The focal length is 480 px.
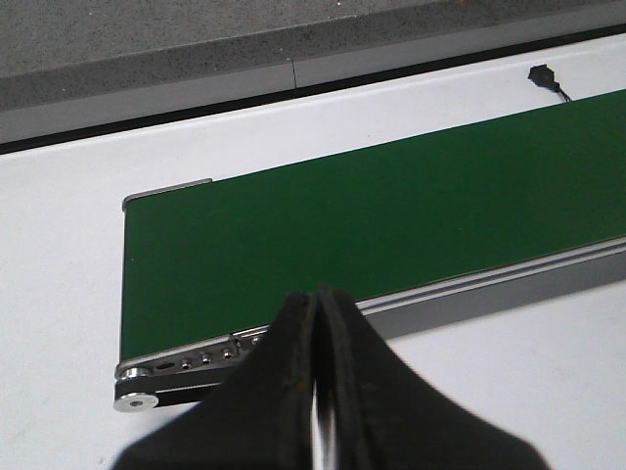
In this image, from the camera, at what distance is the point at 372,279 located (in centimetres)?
34.9

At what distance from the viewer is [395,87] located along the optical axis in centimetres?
59.9

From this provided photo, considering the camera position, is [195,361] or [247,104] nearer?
[195,361]

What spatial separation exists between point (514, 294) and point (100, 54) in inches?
18.61

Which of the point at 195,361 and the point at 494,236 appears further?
the point at 494,236

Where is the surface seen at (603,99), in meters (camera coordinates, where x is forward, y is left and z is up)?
(0.451, -0.269, 0.107)

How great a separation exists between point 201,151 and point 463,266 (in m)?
0.331

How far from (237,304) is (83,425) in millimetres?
154

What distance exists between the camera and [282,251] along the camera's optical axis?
14.66 inches

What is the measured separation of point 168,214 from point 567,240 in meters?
0.312

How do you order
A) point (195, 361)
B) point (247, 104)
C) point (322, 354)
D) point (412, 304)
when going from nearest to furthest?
point (322, 354) < point (195, 361) < point (412, 304) < point (247, 104)

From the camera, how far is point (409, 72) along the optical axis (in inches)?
24.11

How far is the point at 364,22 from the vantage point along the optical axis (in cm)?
53.8

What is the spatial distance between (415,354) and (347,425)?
1.130 ft

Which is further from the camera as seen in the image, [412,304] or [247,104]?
[247,104]

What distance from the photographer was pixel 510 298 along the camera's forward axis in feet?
1.279

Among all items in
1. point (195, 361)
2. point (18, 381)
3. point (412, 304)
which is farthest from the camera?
point (18, 381)

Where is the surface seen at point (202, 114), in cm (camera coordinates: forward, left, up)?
(59.6, 13.7, 12.5)

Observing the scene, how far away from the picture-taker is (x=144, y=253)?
381mm

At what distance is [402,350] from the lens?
0.389m

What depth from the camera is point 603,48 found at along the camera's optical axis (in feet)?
2.012

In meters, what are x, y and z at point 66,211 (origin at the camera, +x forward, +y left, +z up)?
(0.508, 0.259, 0.005)

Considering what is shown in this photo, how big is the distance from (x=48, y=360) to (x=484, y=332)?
0.358 metres
